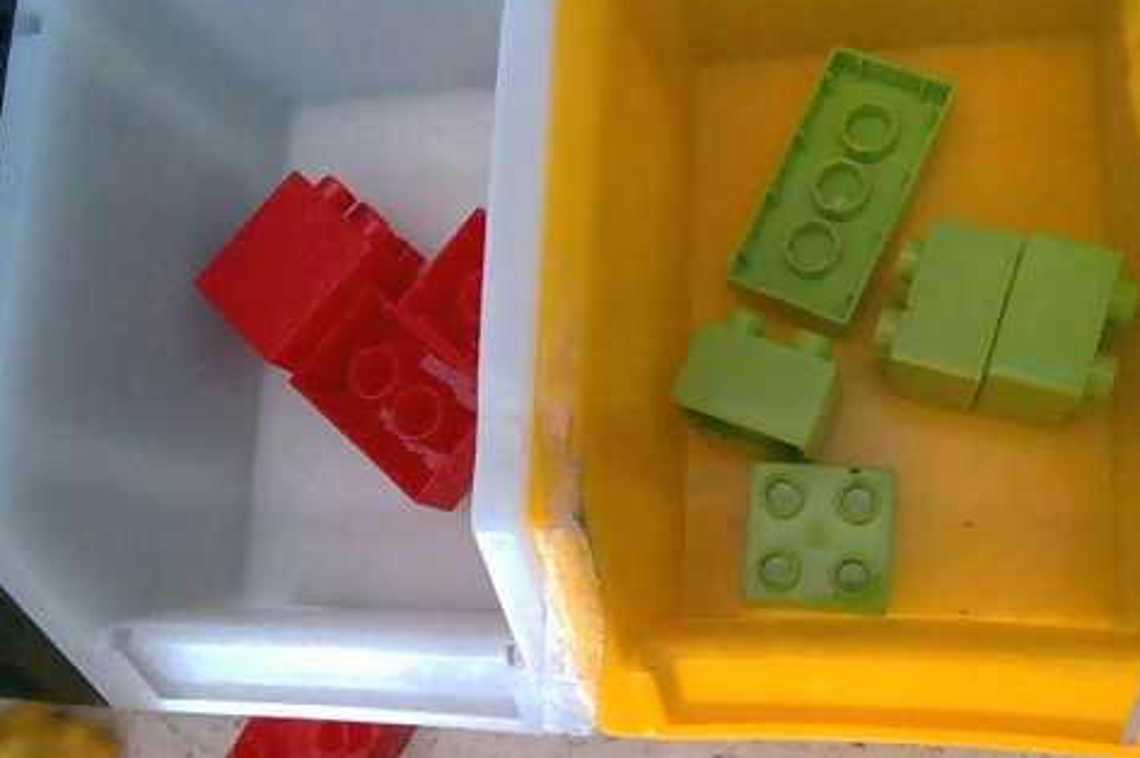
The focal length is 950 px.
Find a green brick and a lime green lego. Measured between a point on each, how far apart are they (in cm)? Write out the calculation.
Green brick: at (841, 184), depth ≈ 22.6 cm
Lime green lego: at (766, 394), depth ≈ 19.8 cm
Difference in the image plane ≈ 5.7 cm
Depth difference = 22.6 − 19.8 = 2.8 cm
Total distance = √(difference in the image plane² + depth difference²) = √(5.7² + 2.8²) = 6.4 cm
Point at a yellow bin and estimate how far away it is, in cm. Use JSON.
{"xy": [1100, 568], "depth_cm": 21.0}
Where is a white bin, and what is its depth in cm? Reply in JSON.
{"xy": [201, 544], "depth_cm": 23.7}
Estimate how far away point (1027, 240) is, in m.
0.191
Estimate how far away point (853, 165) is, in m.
0.221
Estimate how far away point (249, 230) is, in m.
0.230
